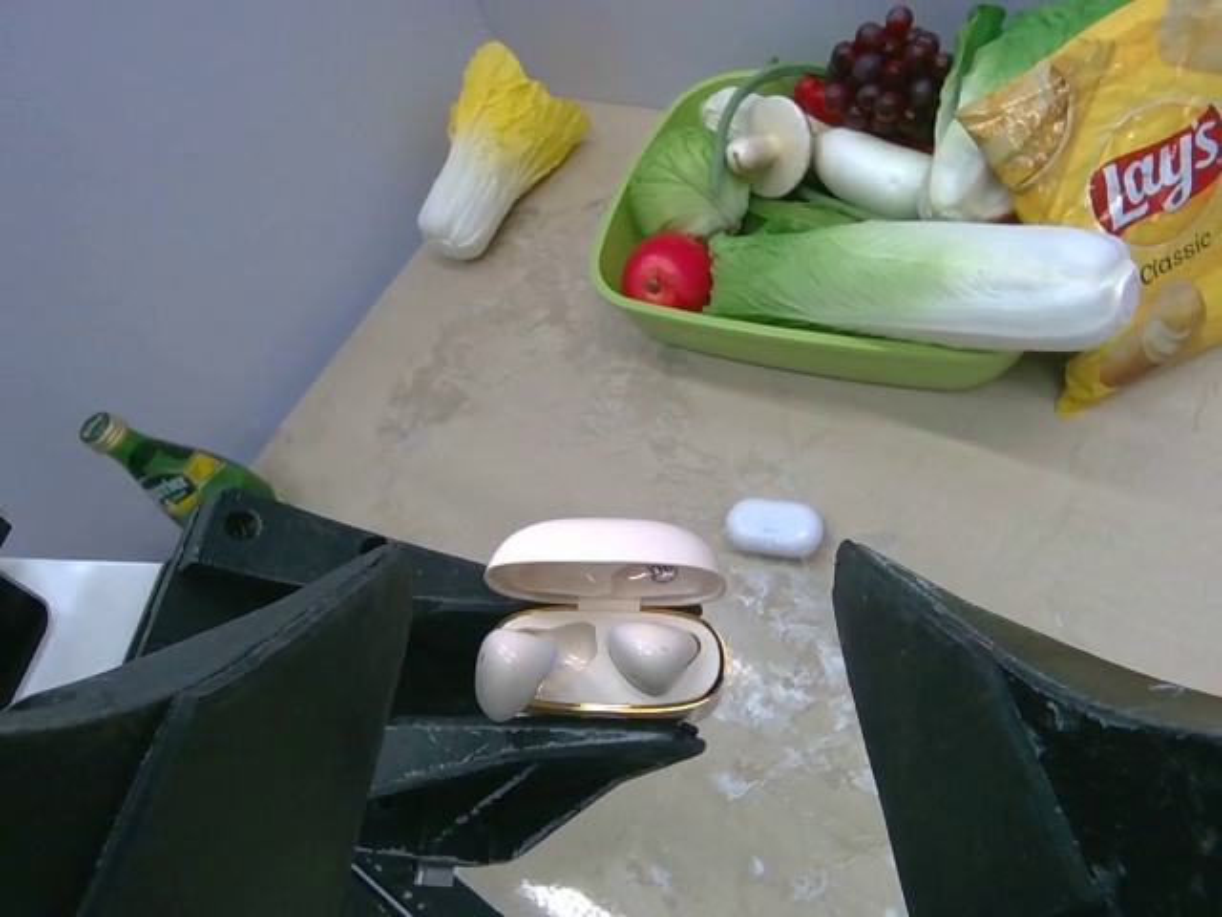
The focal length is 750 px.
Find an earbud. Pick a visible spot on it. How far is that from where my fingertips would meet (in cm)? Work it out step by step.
Where the fingertips would meet: at (619, 560), depth ≈ 14.9 cm
Earbud: at (652, 654), depth ≈ 15.7 cm
Forward = object depth - fingertip depth = 15.7 - 14.9 = 0.8 cm
Right of the fingertips ≈ 0.7 cm
Down from the fingertips ≈ 2.1 cm
Distance = √(forward² + right² + down²) = √(0.8² + 0.7² + 2.1²) = 2.4 cm
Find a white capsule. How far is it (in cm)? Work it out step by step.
Location: (760, 526)
Opposite edges: (726, 521), (822, 533)
Apparent size = √((822 - 726)² + (533 - 521)²) = 97 px
Real size ≈ 6.6 cm
Depth = focal length · real size / apparent size = 750 · 6.6 / 97 = 51.0 cm
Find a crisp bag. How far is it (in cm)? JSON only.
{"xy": [1100, 142], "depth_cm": 43.6}
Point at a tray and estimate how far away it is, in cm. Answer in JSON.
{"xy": [905, 363], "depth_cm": 51.4}
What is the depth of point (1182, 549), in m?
0.456
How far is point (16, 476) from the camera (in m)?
0.604
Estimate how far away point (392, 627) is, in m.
0.136
